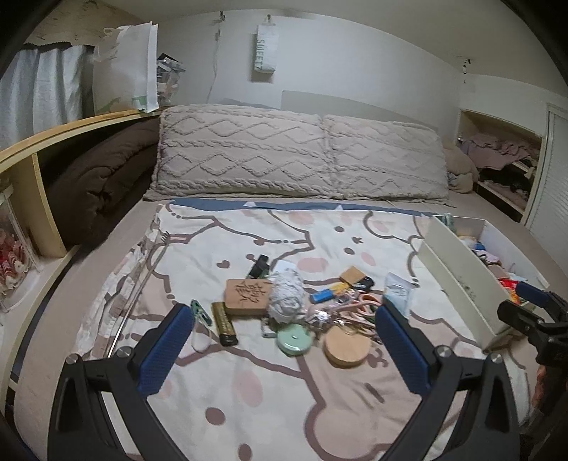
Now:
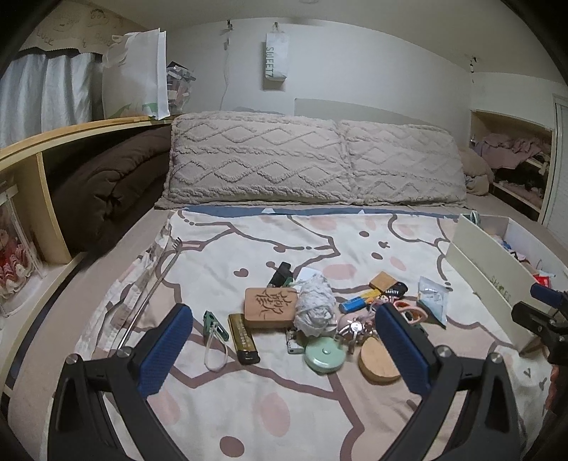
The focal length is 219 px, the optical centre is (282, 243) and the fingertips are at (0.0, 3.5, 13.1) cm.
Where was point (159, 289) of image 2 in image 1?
[150, 280]
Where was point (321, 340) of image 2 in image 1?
[291, 326]
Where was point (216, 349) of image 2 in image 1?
[201, 333]
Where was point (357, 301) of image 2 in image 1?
[326, 293]
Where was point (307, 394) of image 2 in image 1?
[278, 373]
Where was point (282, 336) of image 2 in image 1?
[258, 322]
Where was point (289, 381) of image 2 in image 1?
[263, 360]
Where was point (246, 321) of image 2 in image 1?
[227, 309]
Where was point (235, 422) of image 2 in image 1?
[218, 395]
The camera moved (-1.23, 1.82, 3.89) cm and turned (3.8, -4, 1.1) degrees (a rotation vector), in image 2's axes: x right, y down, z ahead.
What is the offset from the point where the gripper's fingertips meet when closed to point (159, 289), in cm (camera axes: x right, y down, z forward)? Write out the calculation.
Match in image 1: (150, 280)
Lens distortion: too large to triangulate
Depth by eye: about 29.7 cm
Right of the camera: about -19.2 cm
Down from the camera: about 7.2 cm
From the fingertips = (right, down, depth) - fingertips = (-19.2, 7.2, 29.7) - (0.0, 3.5, 13.1) = (-19.2, 3.7, 16.6) cm
Would the fingertips close on that exact spot? no
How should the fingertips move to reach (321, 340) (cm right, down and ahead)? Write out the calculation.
Match in image 1: (291, 326)
Lens distortion: too large to triangulate
Depth by eye: about 24.6 cm
Right of the camera: about 4.8 cm
Down from the camera: about 11.9 cm
From the fingertips = (right, down, depth) - fingertips = (4.8, 11.9, 24.6) - (0.0, 3.5, 13.1) = (4.8, 8.4, 11.5) cm
Would the fingertips close on that exact spot? no
